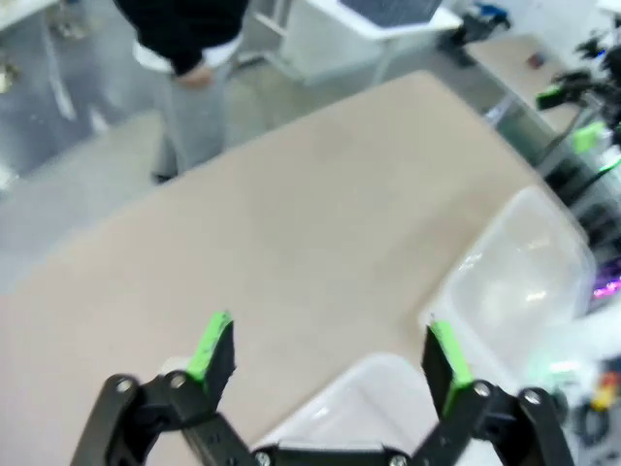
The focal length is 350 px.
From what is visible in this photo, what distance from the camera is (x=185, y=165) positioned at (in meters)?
1.179

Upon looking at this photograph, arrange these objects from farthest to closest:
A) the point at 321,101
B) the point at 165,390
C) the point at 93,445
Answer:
the point at 321,101, the point at 165,390, the point at 93,445

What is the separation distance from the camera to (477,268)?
553 mm

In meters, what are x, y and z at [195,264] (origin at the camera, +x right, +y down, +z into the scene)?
(-0.153, 0.035, 0.453)

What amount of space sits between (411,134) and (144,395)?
68.7cm

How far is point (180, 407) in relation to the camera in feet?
0.279

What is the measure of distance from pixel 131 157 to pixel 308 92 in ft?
3.634

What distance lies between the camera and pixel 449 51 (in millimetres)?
2685

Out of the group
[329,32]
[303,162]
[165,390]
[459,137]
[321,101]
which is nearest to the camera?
[165,390]

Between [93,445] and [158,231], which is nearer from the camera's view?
[93,445]

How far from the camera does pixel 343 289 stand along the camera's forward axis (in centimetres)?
48.3

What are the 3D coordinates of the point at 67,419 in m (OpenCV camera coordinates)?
(-0.294, 0.220, 0.312)

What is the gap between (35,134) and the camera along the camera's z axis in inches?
52.54

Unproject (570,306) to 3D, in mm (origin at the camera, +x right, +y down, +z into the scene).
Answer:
(527, 138, 568)

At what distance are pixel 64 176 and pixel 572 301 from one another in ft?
6.522

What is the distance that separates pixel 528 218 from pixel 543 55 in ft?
5.912

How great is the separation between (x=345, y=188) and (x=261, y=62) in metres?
1.884

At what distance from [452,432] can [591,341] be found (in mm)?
711

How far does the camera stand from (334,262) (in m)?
0.499

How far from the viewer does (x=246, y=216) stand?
1.655 ft

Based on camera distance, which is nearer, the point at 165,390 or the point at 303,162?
the point at 165,390

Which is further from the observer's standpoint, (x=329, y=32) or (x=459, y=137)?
(x=329, y=32)

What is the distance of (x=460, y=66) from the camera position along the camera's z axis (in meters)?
2.591
